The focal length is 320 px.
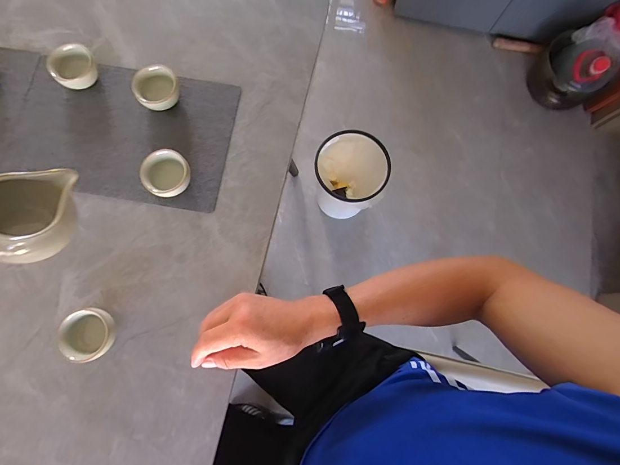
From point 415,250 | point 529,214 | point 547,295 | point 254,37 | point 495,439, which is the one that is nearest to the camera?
point 495,439

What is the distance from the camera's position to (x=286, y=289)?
116.1 cm

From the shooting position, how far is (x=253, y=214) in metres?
0.443

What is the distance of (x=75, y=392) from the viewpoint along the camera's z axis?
393 millimetres

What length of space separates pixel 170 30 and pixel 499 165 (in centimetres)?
132.2

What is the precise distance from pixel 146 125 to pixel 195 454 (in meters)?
0.437

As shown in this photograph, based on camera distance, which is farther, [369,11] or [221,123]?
[369,11]

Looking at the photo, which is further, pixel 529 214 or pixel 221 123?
pixel 529 214

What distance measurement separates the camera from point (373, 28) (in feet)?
4.722

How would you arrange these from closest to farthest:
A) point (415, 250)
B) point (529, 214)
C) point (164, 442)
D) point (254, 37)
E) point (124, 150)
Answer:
point (164, 442)
point (124, 150)
point (254, 37)
point (415, 250)
point (529, 214)

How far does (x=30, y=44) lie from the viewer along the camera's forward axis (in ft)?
1.567

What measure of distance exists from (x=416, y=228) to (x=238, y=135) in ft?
2.917

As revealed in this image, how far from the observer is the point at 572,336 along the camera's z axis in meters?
0.281

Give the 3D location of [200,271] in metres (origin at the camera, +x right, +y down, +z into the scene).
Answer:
(-0.145, 0.052, 0.426)

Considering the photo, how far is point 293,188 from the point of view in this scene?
124.3 cm

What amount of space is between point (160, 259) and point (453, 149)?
132.2 centimetres

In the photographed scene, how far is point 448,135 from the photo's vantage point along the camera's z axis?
1.390 metres

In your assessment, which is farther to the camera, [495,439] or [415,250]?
[415,250]

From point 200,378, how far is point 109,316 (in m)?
0.134

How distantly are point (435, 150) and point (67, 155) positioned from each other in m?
1.335

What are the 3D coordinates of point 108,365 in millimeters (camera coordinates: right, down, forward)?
(-248, 164, 399)

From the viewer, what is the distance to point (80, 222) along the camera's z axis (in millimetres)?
432

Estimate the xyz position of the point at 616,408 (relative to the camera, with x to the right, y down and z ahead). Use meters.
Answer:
(0.206, 0.118, 0.216)
